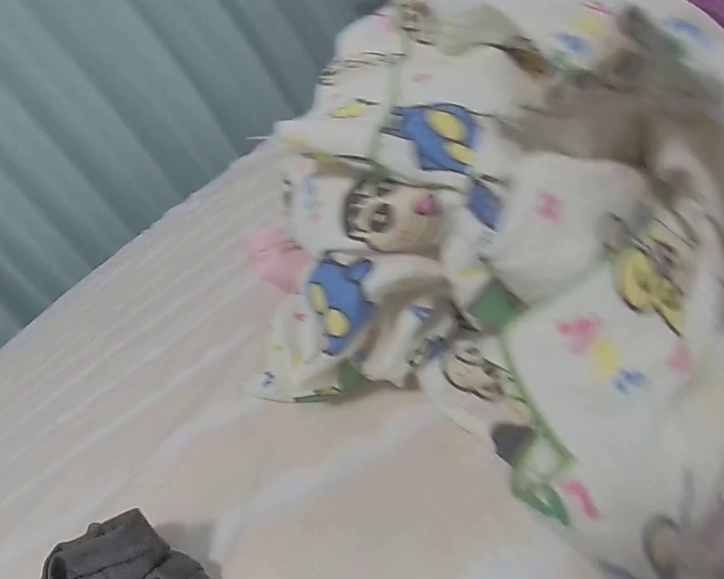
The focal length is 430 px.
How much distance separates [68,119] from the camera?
1083 millimetres

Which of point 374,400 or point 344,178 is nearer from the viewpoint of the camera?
point 344,178

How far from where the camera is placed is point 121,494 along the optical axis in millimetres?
207

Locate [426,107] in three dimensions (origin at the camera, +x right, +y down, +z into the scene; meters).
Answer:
(0.026, -0.068, 0.170)

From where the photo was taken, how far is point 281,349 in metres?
0.204

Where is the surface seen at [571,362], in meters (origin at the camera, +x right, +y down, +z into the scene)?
(0.056, 0.016, 0.114)

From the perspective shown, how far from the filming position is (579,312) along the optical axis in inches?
4.68

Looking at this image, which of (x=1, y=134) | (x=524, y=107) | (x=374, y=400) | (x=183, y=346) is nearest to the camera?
(x=524, y=107)

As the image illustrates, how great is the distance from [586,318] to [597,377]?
1.6 centimetres

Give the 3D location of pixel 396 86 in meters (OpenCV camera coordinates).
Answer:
(0.017, -0.083, 0.184)

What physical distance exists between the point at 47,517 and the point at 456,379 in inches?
11.03

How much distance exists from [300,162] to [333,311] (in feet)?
0.242

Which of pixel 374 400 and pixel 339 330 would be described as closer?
pixel 339 330

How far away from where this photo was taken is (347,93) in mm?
198

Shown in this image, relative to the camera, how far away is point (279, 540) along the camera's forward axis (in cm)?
15.0

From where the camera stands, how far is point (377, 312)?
0.170m

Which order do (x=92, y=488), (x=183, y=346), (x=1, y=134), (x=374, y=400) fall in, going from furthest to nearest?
1. (x=1, y=134)
2. (x=183, y=346)
3. (x=92, y=488)
4. (x=374, y=400)

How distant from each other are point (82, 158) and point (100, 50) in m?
0.321

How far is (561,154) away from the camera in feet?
0.431

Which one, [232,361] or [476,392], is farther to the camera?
[232,361]

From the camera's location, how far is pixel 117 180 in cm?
119.7

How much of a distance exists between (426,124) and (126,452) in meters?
0.253

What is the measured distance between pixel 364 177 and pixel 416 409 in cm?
9.6
